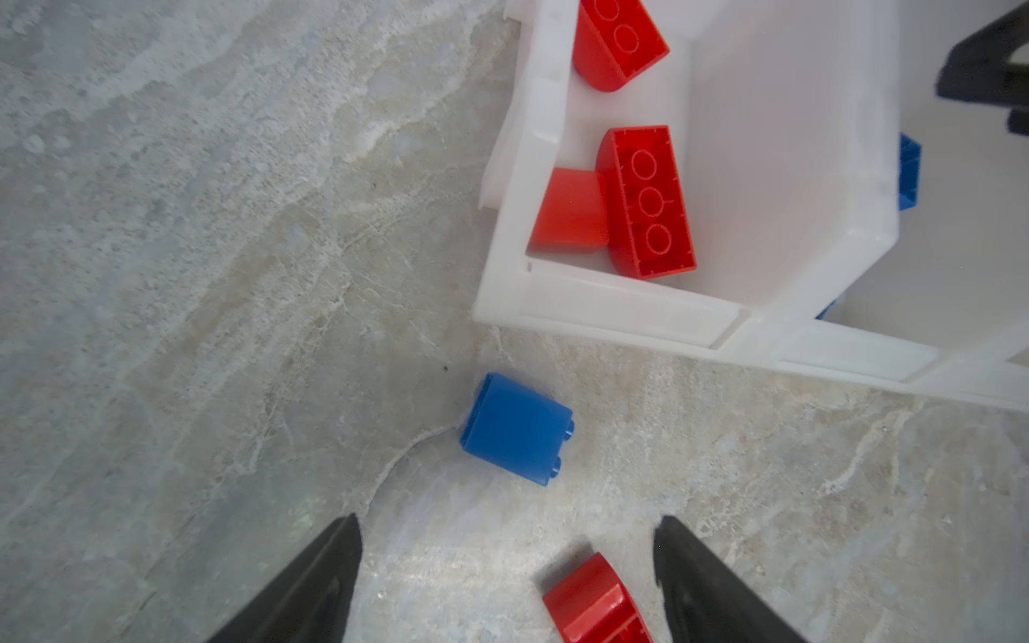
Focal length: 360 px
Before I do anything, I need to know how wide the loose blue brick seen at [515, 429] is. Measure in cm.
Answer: 3.9
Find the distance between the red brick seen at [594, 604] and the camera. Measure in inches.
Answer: 5.7
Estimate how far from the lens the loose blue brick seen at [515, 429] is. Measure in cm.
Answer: 14.5
